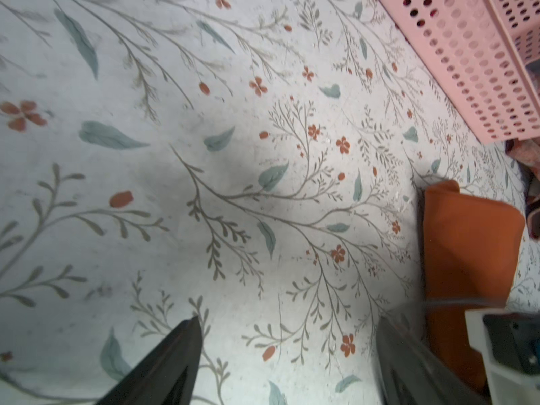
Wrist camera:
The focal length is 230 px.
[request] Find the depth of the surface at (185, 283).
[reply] ~0.141 meters
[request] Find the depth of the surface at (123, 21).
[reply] ~0.139 meters
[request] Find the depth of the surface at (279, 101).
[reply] ~0.183 meters
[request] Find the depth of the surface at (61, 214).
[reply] ~0.119 meters
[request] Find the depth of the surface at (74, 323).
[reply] ~0.117 meters
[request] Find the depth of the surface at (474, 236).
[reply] ~0.222 meters
